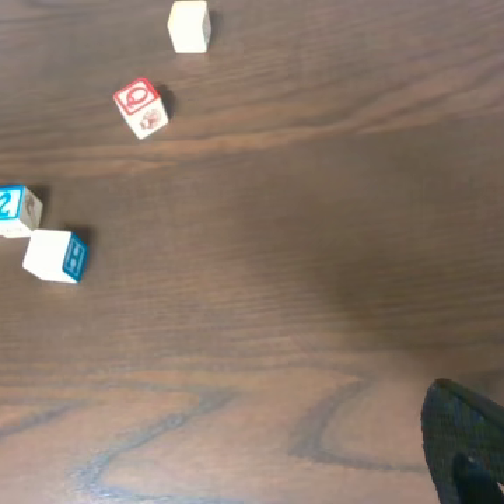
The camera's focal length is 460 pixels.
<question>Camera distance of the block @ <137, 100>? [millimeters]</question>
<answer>359</answer>
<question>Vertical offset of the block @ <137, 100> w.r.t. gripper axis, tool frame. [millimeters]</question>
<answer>up: 30</answer>
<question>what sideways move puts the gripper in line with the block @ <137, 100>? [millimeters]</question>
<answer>left: 47</answer>
